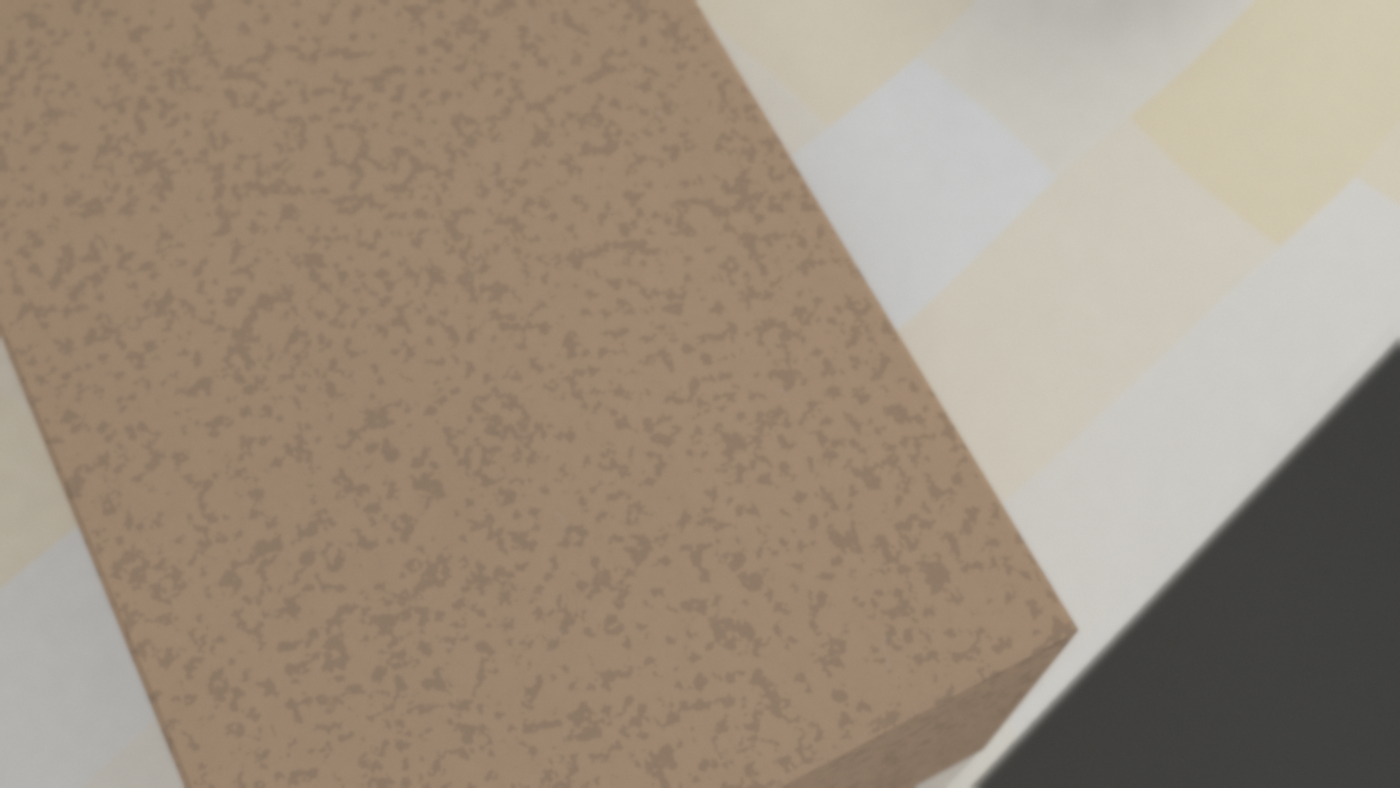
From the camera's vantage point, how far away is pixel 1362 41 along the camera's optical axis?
0.279 m

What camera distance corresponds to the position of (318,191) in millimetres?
196

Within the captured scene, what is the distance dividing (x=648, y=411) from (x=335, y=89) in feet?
0.171

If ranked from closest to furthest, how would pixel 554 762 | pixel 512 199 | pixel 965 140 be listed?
1. pixel 554 762
2. pixel 512 199
3. pixel 965 140

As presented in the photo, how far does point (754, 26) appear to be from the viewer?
0.279 metres

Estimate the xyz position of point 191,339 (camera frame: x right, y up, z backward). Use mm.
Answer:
(-53, 6, -189)

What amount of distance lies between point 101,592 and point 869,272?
0.383 feet

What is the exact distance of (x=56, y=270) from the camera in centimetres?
19.2

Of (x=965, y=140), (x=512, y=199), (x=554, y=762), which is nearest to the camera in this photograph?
(x=554, y=762)

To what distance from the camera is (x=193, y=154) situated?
0.647ft

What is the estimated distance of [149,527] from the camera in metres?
0.181

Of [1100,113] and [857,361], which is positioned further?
[1100,113]

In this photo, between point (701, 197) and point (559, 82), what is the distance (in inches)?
0.84

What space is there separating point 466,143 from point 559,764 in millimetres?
69

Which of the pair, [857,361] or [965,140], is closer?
[857,361]

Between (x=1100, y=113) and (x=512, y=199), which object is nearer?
(x=512, y=199)

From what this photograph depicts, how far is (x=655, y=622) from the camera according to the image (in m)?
0.178

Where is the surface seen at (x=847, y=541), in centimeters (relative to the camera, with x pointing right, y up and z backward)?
(1.5, -1.5, -18.1)

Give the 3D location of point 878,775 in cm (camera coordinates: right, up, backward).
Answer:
(2.0, -4.3, -20.4)

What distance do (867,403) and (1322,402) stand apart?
10.0 cm

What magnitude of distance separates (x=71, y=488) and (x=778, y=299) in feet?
0.246

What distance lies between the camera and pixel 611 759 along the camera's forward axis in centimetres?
17.3

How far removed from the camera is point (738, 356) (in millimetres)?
189
